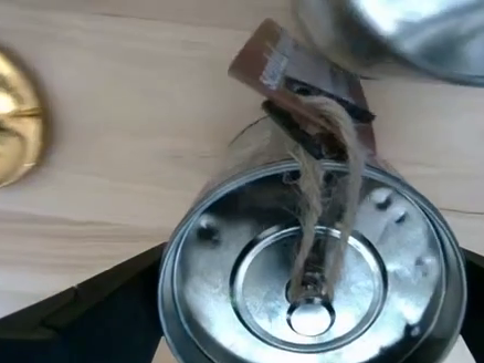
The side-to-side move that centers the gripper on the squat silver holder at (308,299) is 0.3 cm left.
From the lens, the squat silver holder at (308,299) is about 8.7 cm away.
